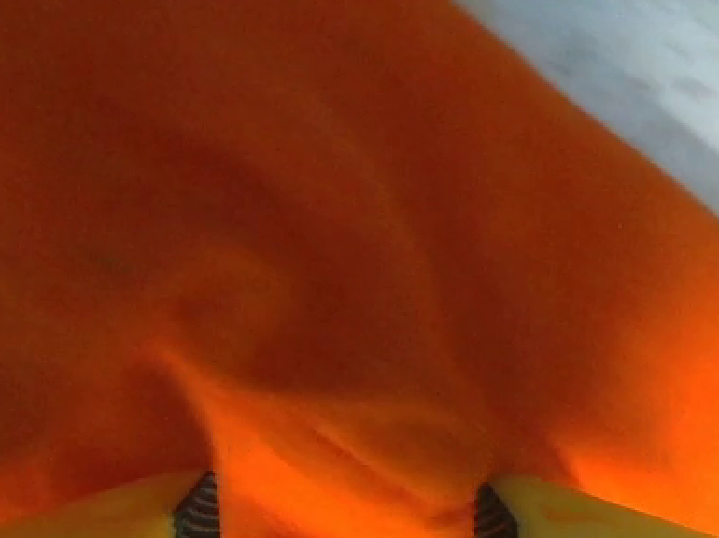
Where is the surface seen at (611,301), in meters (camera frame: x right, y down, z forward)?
(0.030, 0.004, 0.089)

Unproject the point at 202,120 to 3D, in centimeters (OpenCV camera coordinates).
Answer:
(-1.7, -1.6, 7.7)

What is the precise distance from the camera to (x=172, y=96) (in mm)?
76

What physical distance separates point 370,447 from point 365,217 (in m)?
0.030

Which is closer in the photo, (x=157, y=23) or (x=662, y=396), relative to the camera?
(x=157, y=23)

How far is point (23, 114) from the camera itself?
7.6 centimetres

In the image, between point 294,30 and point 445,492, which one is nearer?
point 294,30

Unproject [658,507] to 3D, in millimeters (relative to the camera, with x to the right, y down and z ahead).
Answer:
(40, 32, 100)

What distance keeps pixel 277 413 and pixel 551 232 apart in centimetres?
3.9

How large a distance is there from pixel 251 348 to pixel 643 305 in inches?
1.88

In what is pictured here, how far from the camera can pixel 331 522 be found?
0.315ft

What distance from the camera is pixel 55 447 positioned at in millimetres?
89

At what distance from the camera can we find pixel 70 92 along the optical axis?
7.6 cm

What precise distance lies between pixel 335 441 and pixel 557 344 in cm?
3.0

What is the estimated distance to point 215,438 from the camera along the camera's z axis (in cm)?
9.0

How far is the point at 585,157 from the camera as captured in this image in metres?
0.083

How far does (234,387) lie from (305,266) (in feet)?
0.058

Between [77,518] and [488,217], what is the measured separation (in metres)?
0.055

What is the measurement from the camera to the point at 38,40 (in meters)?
0.073

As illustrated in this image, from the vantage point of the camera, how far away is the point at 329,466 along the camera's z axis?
92 millimetres
